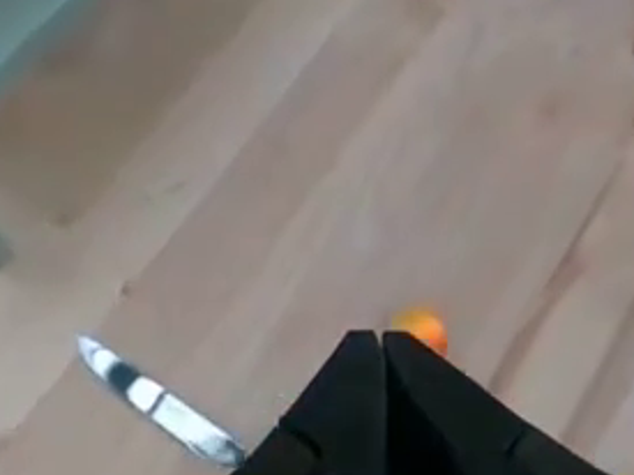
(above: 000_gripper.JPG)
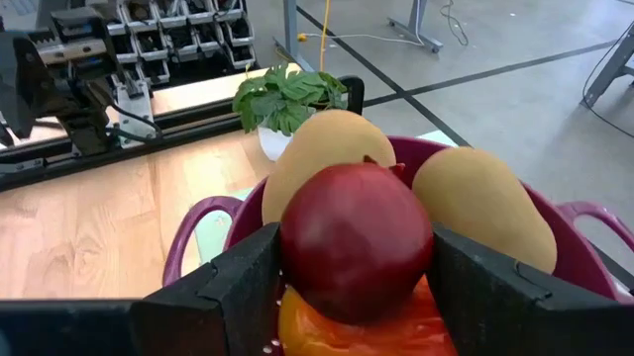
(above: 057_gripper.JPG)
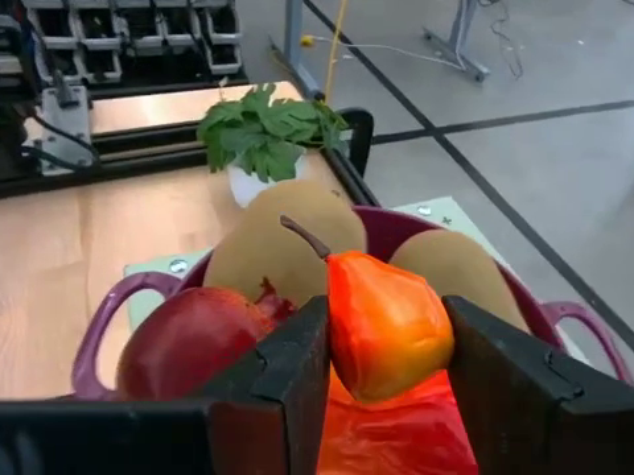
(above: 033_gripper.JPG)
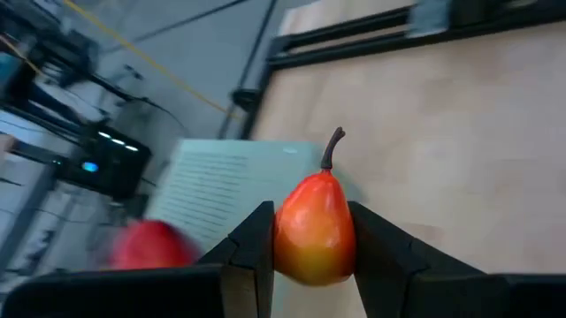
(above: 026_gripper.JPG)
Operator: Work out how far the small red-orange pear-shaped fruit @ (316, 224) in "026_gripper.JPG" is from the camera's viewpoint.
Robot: Along the camera's viewing axis, the small red-orange pear-shaped fruit @ (316, 224) in "026_gripper.JPG" is 3.4 in out.
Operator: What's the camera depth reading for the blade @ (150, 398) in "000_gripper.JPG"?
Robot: Relative to the camera, the blade @ (150, 398) in "000_gripper.JPG" sits at a depth of 14.7 in.
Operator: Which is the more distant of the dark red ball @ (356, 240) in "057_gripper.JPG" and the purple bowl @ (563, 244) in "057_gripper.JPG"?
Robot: Comparing the purple bowl @ (563, 244) in "057_gripper.JPG" and the dark red ball @ (356, 240) in "057_gripper.JPG", the more distant object is the purple bowl.
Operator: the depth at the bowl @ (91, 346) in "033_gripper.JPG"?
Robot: The bowl @ (91, 346) in "033_gripper.JPG" appears at a camera distance of 5.3 in.
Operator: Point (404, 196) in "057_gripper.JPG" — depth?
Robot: Point (404, 196) in "057_gripper.JPG" lies at roughly 3.7 in from the camera.
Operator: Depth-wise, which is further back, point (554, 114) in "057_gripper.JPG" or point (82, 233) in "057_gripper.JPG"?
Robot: Out of point (554, 114) in "057_gripper.JPG" and point (82, 233) in "057_gripper.JPG", the one further from the camera is point (554, 114) in "057_gripper.JPG".
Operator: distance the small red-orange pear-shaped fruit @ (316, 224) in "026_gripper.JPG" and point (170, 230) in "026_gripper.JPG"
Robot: A string stretched from the small red-orange pear-shaped fruit @ (316, 224) in "026_gripper.JPG" to point (170, 230) in "026_gripper.JPG" would measure 7.7 in.
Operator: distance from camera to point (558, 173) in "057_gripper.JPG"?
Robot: Relative to the camera, point (558, 173) in "057_gripper.JPG" sits at a depth of 67.5 in.
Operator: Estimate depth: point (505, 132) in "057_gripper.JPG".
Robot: Seen from the camera, point (505, 132) in "057_gripper.JPG" lies at a depth of 77.3 in.
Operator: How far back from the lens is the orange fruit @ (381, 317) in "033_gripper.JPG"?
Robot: In camera coordinates, the orange fruit @ (381, 317) in "033_gripper.JPG" has a depth of 3.6 in.
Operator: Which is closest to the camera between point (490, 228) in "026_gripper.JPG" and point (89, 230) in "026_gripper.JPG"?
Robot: Of point (490, 228) in "026_gripper.JPG" and point (89, 230) in "026_gripper.JPG", the one in front from the camera's view is point (490, 228) in "026_gripper.JPG".
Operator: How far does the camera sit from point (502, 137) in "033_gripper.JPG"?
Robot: The range from the camera to point (502, 137) in "033_gripper.JPG" is 88.9 in.
